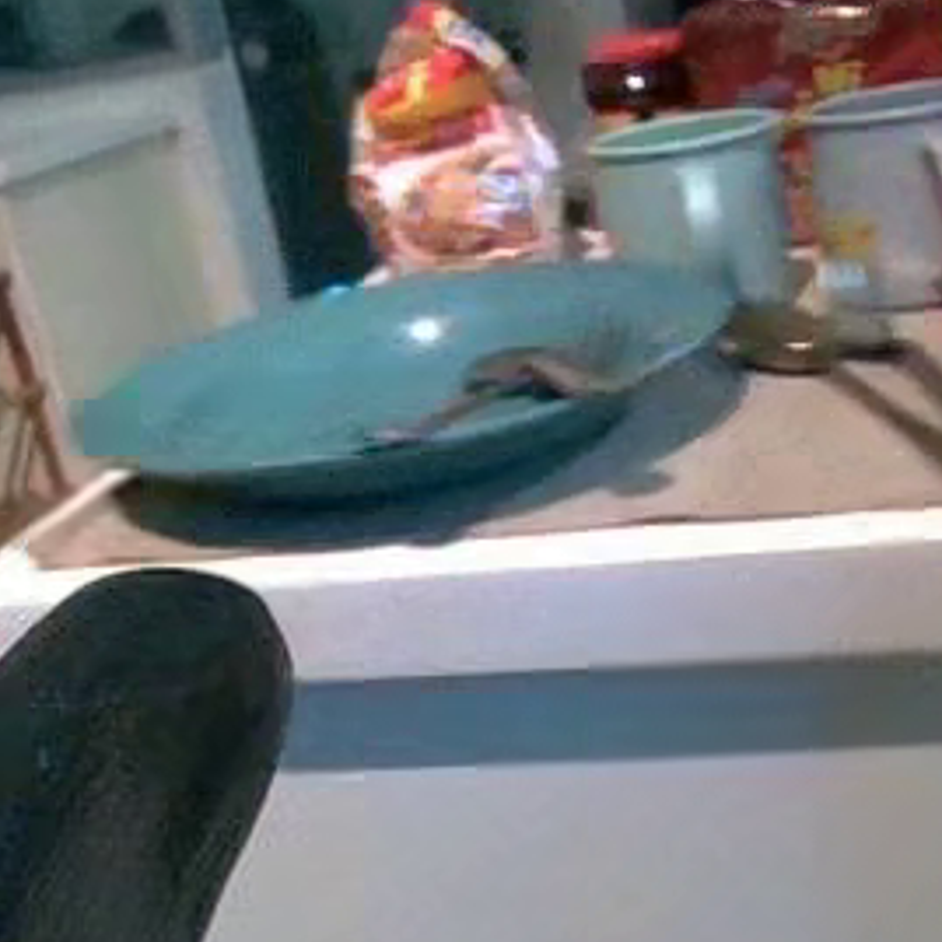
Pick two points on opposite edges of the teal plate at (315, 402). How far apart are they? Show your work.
True size ≈ 22.8 cm
Opposite edges: (81, 445), (726, 328)
Size in pixels = √((726 - 81)² + (445 - 328)²) = 656 px
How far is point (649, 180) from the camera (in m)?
0.584
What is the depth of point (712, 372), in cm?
53.9
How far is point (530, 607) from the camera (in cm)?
41.9
